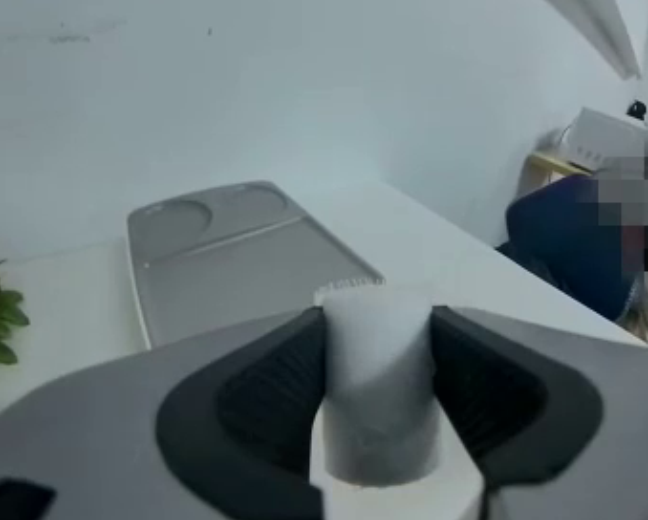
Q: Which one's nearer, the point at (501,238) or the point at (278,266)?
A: Between the point at (278,266) and the point at (501,238), the nearer to the camera turns out to be the point at (278,266).
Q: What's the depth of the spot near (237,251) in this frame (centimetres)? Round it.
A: In camera coordinates, the spot near (237,251) has a depth of 30 cm.
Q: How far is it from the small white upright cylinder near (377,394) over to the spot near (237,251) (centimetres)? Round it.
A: Taking depth into account, the small white upright cylinder near (377,394) and the spot near (237,251) are 22 cm apart.
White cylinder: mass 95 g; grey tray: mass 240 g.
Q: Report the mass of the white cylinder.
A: The white cylinder has a mass of 95 g.
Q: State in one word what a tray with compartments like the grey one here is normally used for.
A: Serving
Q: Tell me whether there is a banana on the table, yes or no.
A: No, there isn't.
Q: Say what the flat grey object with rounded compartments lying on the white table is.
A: It is a grey compartment tray.
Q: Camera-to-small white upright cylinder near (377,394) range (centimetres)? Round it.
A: The distance between the lens and the small white upright cylinder near (377,394) is 11 cm.
